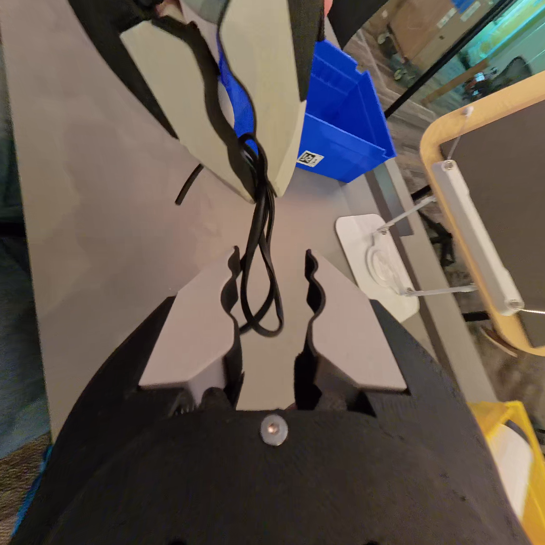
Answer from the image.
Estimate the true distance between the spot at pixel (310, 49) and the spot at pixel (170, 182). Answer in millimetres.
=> About 249 mm.
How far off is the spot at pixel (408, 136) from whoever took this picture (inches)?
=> About 105.9 in.
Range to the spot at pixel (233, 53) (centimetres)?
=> About 9.1 cm.
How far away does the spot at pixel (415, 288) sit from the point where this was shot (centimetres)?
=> About 51.1 cm.
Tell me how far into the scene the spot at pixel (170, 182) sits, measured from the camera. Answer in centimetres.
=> About 29.1 cm.
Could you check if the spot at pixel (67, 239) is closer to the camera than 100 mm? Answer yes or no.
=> No.
